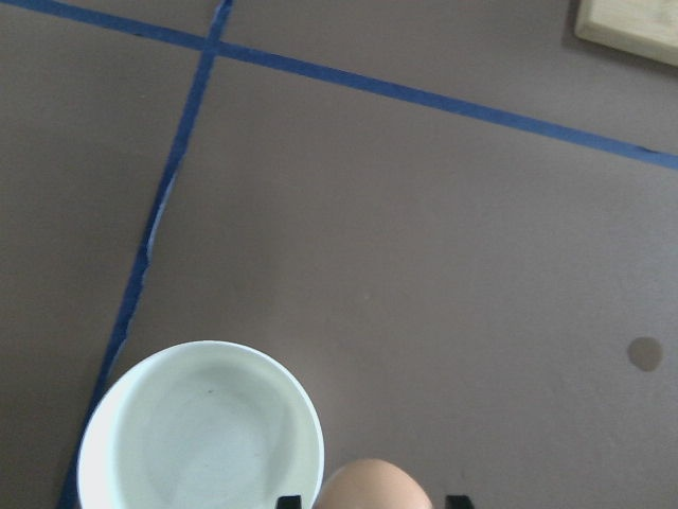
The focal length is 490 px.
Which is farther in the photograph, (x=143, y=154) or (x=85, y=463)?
(x=143, y=154)

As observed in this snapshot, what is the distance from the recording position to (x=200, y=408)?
27.6cm

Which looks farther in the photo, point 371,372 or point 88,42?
point 88,42

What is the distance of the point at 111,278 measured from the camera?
29.4cm

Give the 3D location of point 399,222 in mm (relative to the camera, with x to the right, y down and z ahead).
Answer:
(37, -22, 303)

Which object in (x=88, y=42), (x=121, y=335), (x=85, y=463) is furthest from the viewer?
(x=88, y=42)

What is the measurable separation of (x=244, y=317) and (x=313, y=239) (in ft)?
0.205

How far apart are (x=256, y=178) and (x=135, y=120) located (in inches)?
3.32

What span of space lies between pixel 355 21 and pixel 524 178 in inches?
5.82

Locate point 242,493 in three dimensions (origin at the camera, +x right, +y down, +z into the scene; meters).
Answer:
(-0.054, 0.131, 0.273)

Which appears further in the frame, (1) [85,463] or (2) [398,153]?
(2) [398,153]

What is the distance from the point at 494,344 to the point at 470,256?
5.5cm

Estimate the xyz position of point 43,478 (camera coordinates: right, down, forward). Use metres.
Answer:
(-0.168, 0.126, 0.278)

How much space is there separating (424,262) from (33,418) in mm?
246

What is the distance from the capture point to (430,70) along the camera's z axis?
1.037 feet

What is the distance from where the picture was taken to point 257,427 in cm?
27.9

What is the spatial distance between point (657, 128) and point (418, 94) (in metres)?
0.155

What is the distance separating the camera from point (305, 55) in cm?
31.5

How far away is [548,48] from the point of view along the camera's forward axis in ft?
1.051

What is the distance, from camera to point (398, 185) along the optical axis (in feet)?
1.005

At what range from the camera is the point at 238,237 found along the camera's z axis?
0.300 metres

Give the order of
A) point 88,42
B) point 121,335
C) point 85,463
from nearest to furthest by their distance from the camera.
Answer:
1. point 85,463
2. point 121,335
3. point 88,42

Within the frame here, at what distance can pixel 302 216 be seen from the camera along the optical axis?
0.302 meters
